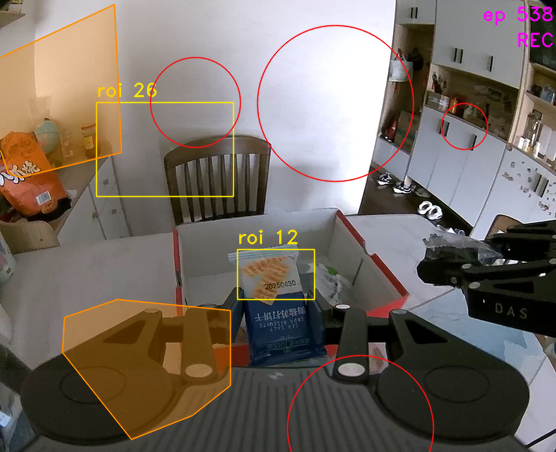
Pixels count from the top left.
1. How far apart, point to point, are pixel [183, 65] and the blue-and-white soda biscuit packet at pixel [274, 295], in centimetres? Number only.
101.7
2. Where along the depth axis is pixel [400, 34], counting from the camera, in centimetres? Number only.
210.4
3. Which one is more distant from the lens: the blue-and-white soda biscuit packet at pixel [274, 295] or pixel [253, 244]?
pixel [253, 244]
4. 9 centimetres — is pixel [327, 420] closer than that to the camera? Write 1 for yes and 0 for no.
1
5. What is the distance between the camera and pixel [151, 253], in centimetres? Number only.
47.5
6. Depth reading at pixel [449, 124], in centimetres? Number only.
183.1
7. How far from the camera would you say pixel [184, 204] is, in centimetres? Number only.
108.1
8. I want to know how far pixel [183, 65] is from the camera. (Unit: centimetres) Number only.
81.3
